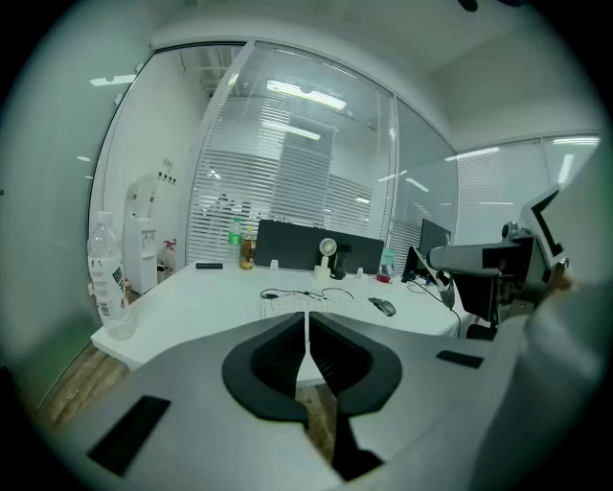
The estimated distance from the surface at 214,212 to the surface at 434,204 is 177.5 centimetres.
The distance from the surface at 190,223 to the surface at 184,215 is 5.5 centimetres.
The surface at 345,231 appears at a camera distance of 90.3 centimetres.
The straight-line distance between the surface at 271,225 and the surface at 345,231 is 46.8 centimetres.
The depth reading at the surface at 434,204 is 109.8 centimetres.
